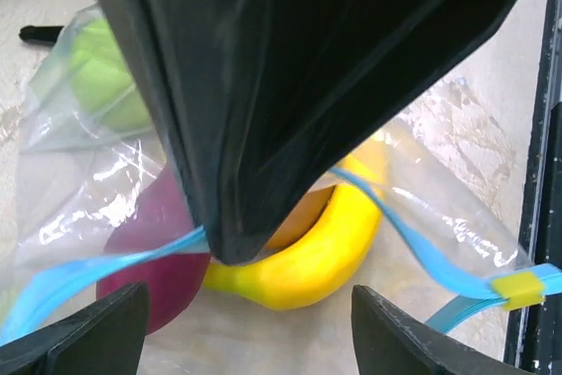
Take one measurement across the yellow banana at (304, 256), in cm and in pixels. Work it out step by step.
Actual span ≈ 9.3 cm
Edges: (242, 296), (379, 211)
Span in the image = √((379 - 242)² + (296 - 211)²) = 161 px
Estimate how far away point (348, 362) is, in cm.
24.7
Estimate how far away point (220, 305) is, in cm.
25.7
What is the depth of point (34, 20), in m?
0.353
